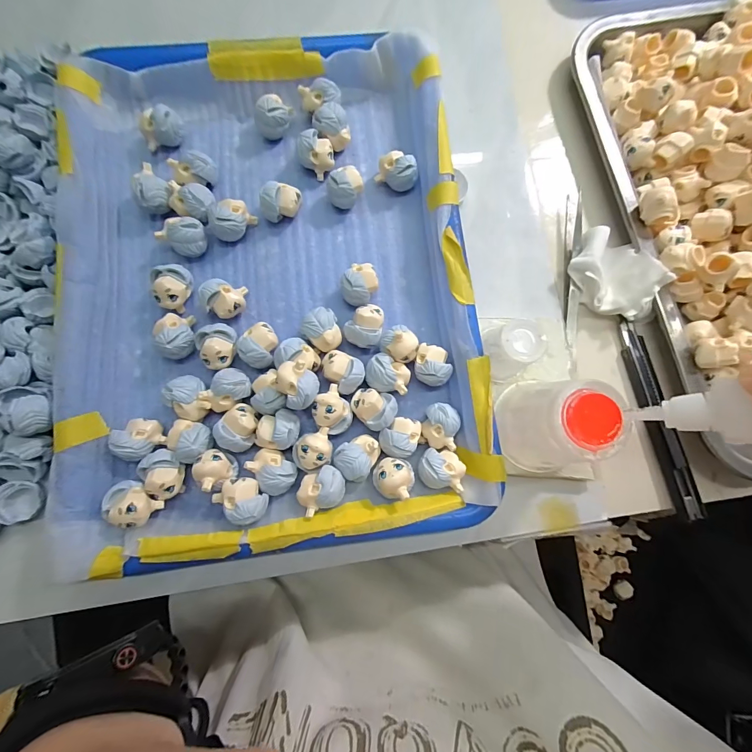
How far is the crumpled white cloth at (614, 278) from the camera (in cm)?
25.1
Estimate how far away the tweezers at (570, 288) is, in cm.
26.3
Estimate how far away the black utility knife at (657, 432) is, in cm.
24.7
